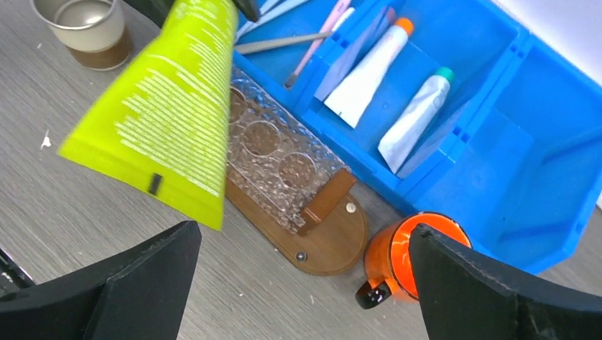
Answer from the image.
farther from camera: the spot at <79, 177> than the spot at <594, 252>? (Y/N)
N
I'd like the distance from the camera to the spot at <153, 264>. Answer in cm. Tell me briefly.
Depth: 11 centimeters.
Along the viewing direction, how far away is the spot at <114, 306>? Answer in cm. Answer in a sentence.
It's 9 centimeters away.
Checking: how far is the spot at <167, 208> from my camera right now? Answer in cm. Tell me briefly.
Roughly 40 centimeters.
For the log: distance between the spot at <114, 306> and the spot at <153, 264>? Answer in cm. Tell me briefly.
roughly 2 centimeters
The spot at <286, 115> is how far from the camera? Answer in cm. Answer in a sentence.
I'd say 36 centimeters.
